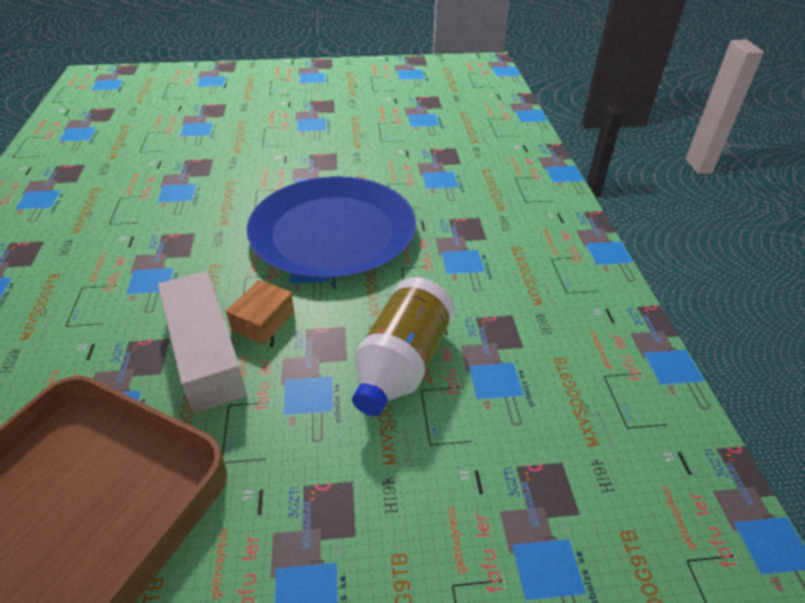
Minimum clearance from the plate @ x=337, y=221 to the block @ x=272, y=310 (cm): 3.5
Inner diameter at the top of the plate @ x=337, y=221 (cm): 21.1
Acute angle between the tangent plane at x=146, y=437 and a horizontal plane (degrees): 0
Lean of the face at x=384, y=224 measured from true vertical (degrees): 89
